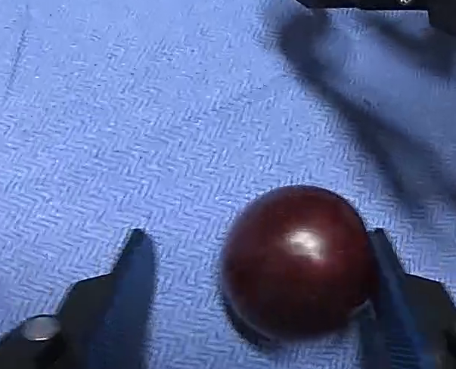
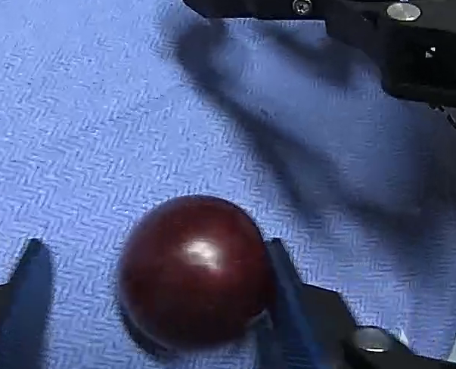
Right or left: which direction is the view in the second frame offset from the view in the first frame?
Right.
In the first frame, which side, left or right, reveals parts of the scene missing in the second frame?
Left.
